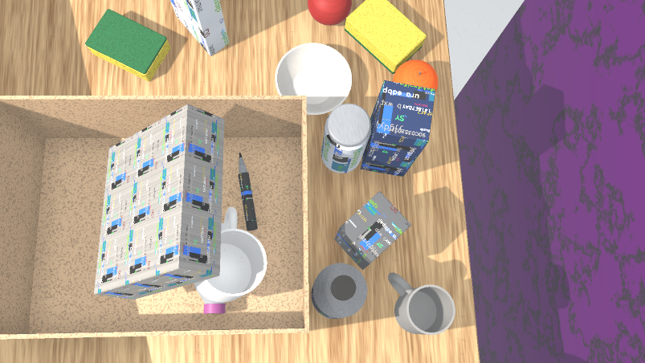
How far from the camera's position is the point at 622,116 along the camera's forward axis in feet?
2.923

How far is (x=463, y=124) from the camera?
5.601 feet

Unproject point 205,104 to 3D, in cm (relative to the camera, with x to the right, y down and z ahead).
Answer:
(-15.5, -10.1, 82.1)

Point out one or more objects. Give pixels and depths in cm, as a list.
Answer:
- box (162, 206): 73.4 cm
- mug (235, 263): 86.4 cm

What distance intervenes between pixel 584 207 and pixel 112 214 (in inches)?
28.90

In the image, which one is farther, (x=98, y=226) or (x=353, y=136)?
(x=98, y=226)

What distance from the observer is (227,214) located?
831 mm

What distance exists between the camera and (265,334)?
90.2cm

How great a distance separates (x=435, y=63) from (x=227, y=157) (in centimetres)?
37.0

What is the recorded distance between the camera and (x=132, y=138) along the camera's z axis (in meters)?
0.828

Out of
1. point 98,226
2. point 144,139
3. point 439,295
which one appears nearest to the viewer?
point 144,139

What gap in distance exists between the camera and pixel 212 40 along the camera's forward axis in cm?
95.5

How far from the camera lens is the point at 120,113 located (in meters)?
0.849

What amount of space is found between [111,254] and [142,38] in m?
0.358

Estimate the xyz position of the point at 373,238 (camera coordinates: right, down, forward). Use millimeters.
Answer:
(67, 76, 820)

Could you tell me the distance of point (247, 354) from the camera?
0.895 metres

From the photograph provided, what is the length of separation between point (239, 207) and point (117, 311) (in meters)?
0.229
